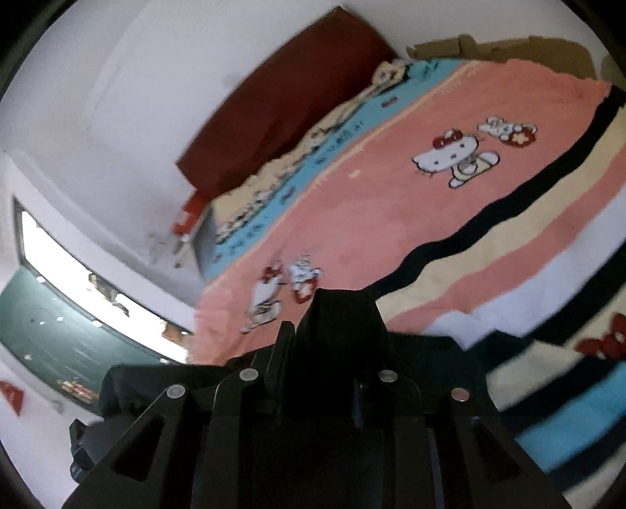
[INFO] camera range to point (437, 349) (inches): 8.9
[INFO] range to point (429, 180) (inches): 15.9
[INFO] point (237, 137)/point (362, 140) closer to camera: point (362, 140)
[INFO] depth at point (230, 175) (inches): 52.2
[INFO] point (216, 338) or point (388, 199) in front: point (388, 199)
